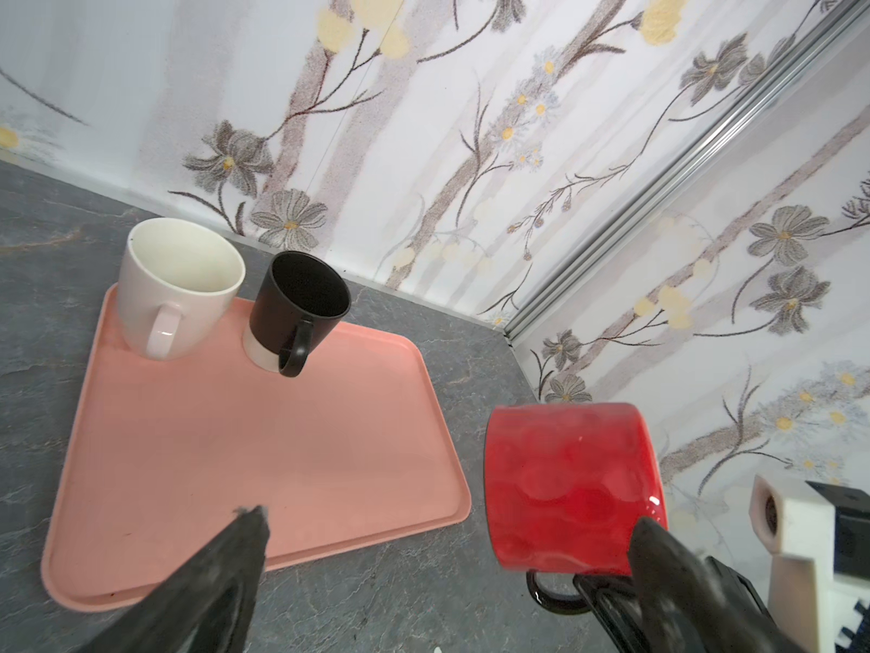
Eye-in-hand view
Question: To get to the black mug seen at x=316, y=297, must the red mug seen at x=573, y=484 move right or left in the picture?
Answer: left

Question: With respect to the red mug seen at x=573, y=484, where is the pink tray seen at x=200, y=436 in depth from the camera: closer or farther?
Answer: farther

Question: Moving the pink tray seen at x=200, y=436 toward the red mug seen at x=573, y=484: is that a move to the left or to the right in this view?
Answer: right

